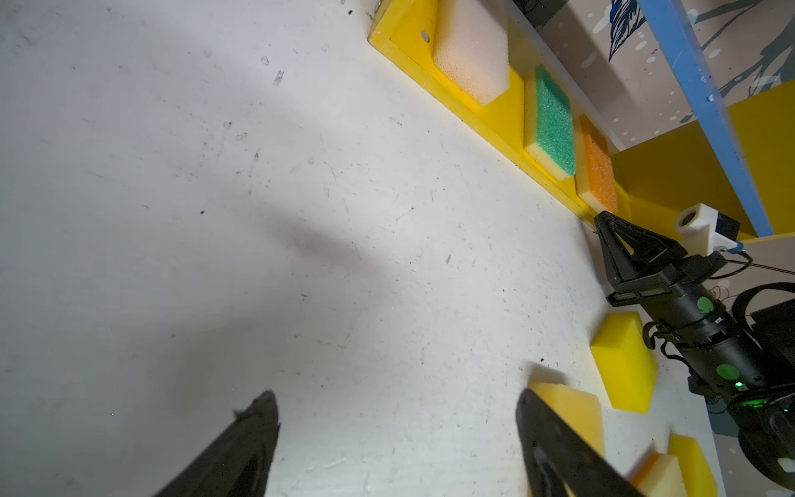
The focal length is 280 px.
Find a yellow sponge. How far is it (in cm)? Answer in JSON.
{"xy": [625, 359], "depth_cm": 28.9}
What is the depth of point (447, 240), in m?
0.219
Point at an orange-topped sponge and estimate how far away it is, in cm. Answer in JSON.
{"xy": [594, 180], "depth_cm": 35.2}
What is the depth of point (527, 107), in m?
0.318
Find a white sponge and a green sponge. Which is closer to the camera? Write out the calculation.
White sponge: at (470, 50), depth ≈ 23.0 cm
Green sponge: at (548, 107), depth ≈ 31.4 cm
Compare the depths: 23.0 < 31.4
Closer: white sponge
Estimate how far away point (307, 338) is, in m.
0.143
